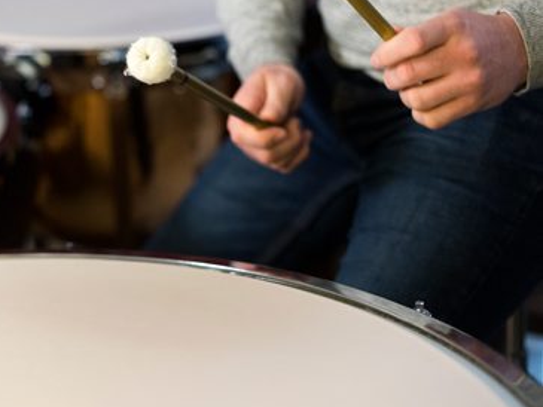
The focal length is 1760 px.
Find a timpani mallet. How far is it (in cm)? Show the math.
Position in the image: (167, 70)
Opposite edges: (130, 48), (275, 125)
Size in the image = √((275 - 130)² + (125 - 48)²) = 164 px
Physical size ≈ 22.9 cm
Distance = focal length · physical size / size in the image = 1760 · 22.9 / 164 = 245.8 cm
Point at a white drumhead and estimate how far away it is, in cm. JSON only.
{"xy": [78, 3], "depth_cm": 370.7}
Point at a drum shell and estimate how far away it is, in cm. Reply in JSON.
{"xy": [94, 131], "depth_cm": 332.5}
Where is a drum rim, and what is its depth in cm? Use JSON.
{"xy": [37, 51], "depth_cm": 336.7}
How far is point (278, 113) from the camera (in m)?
2.792
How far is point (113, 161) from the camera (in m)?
3.343
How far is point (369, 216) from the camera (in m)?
2.786
